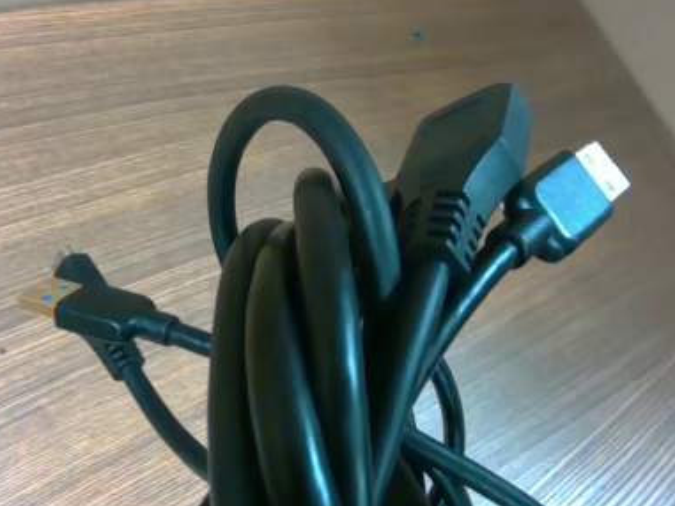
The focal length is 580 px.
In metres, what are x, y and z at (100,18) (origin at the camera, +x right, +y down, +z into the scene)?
(-0.190, -0.187, 0.449)

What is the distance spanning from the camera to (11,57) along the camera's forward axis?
1.329 feet

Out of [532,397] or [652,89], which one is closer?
[532,397]

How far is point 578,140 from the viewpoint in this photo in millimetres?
662

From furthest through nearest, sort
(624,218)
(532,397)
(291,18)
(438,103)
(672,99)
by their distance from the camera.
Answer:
(672,99)
(624,218)
(438,103)
(291,18)
(532,397)

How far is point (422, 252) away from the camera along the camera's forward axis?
0.079m

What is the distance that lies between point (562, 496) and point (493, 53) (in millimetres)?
462

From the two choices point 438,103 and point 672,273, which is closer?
point 438,103

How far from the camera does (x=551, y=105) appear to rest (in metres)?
0.665

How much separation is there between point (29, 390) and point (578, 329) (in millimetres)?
462

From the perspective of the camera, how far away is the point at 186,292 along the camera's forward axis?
1.306 feet

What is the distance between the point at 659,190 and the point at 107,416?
0.656 meters

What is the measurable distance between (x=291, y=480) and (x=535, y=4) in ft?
2.629

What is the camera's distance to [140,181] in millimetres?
413

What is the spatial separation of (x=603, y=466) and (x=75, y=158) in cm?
49.5

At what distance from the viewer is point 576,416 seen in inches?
19.99

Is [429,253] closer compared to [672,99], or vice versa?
[429,253]

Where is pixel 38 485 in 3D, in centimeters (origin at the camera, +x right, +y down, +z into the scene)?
(-16.9, 13.2, 31.8)

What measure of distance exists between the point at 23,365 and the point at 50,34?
9.87 inches

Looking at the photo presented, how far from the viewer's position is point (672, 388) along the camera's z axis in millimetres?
574

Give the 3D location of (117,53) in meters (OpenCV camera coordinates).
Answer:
(-0.174, -0.157, 0.445)

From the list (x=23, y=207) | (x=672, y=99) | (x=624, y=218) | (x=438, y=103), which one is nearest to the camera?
(x=23, y=207)

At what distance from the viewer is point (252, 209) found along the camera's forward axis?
1.458 ft
